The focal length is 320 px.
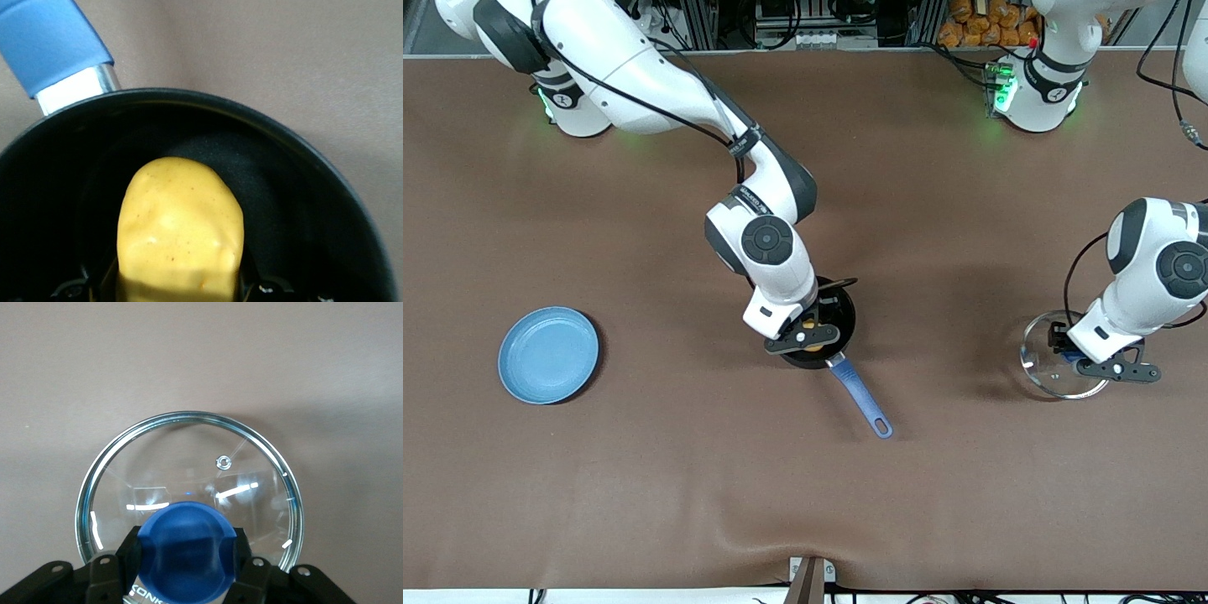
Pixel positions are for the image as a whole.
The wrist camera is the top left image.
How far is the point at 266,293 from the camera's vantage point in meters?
0.11

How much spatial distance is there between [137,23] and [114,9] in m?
0.02

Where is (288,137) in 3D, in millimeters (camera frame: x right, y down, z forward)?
(28, -4, 100)

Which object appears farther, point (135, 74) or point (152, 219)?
point (135, 74)

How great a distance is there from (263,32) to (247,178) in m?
0.09

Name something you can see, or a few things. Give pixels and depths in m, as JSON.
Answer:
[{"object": "pot", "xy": [304, 191], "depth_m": 0.173}, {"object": "potato", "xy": [179, 232], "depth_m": 0.125}]

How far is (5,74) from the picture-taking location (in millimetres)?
206

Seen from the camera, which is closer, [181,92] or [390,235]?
[181,92]

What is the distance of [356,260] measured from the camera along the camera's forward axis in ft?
0.39

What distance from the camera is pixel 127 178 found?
189 mm

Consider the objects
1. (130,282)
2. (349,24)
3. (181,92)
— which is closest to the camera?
(181,92)

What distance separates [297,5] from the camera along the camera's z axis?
0.18 metres

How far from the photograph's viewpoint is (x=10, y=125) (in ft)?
0.69

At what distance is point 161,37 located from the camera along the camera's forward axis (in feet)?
0.63

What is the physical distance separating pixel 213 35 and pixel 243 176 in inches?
3.38

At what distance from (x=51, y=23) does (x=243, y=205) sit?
13.4 centimetres

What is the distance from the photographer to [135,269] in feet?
0.41

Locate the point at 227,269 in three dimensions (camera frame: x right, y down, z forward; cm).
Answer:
(1.0, 4.6, 12.5)
